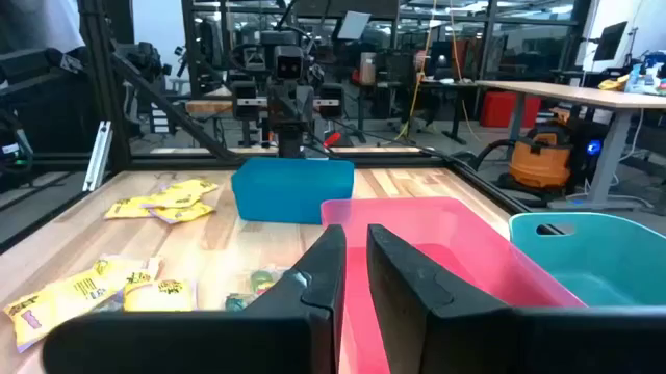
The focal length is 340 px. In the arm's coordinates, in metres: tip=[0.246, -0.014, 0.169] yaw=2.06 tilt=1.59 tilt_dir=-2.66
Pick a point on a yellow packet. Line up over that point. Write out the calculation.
Yellow packet: at (158, 295)
Where the gripper would land: below the image
Offset right in the image ≈ -0.174 m
Offset up in the image ≈ 0.178 m
Image right, in the arm's axes = (cos(yaw), sin(yaw)) = (cos(2.06), sin(2.06)) = (-0.470, 0.883)
Image up, in the arm's axes = (-sin(yaw), cos(yaw)) = (-0.883, -0.470)
Move = offset right × image right + offset up × image up = -0.174 × (-0.470, 0.883) + 0.178 × (-0.883, -0.470) = (-0.075, -0.237) m
Target = tip + move = (0.246, -0.014) + (-0.075, -0.237) = (0.171, -0.251) m
Length of the move = √((-0.075)² + (-0.237)²) = 0.249 m
Already lined up (within 0.02 m)? 0.249 ≥ 0.02, so no
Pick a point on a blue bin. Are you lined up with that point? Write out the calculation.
Blue bin: at (283, 187)
Where the gripper would land: below the image
Offset right in the image ≈ -0.077 m
Offset up in the image ≈ 0.371 m
Image right, in the arm's axes = (cos(yaw), sin(yaw)) = (cos(2.06), sin(2.06)) = (-0.470, 0.883)
Image up, in the arm's axes = (-sin(yaw), cos(yaw)) = (-0.883, -0.470)
Move = offset right × image right + offset up × image up = -0.077 × (-0.470, 0.883) + 0.371 × (-0.883, -0.470) = (-0.291, -0.242) m
Target = tip + move = (0.246, -0.014) + (-0.291, -0.242) = (-0.045, -0.256) m
Length of the move = √((-0.291)² + (-0.242)²) = 0.378 m
Lined up (within 0.02 m)? 0.378 ≥ 0.02, so no
